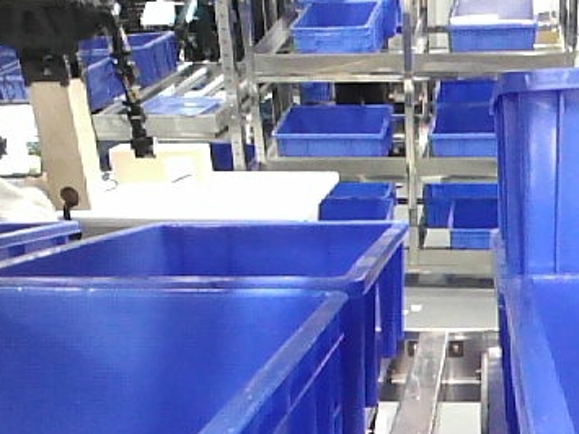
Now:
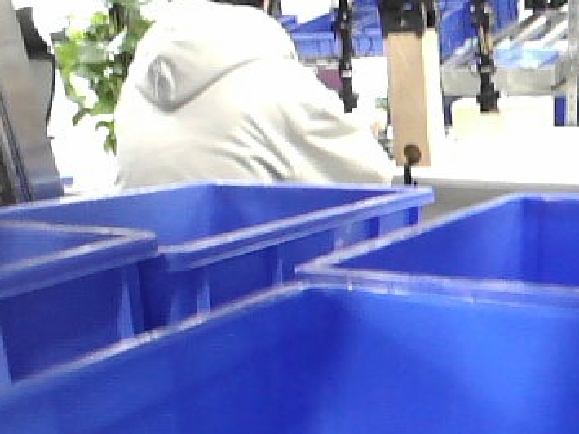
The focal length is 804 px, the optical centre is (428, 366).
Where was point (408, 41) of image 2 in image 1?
[54, 90]
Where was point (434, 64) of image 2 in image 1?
[84, 112]
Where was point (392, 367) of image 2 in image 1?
[28, 351]
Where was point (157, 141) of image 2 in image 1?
out of view
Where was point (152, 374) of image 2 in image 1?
out of view
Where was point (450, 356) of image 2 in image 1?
[76, 335]
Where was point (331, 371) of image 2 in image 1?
out of view
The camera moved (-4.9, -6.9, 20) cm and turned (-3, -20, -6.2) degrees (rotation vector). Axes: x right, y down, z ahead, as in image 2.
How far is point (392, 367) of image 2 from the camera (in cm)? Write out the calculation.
Match in image 1: (28, 351)
Lens distortion: small
Corrected for the turn = (28, 351) rotated by (3, 20, 6.2) degrees = (342, 287)
Shift in y = 287 - 367 = -80 px
Pixels from centre = 287 - 366 = -79 px
Depth = (focal length * move down - pixels from centre * move ahead) / shift = (804 * (-6.9) - (-79) * 20) / (-80) = (-5547.6 - (-1580)) / (-80) = -3967.6 / (-80) = 49.6 cm
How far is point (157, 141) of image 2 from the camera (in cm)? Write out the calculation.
Match in image 1: out of view, so can't triangulate
Estimated depth ≈ 144.4 cm
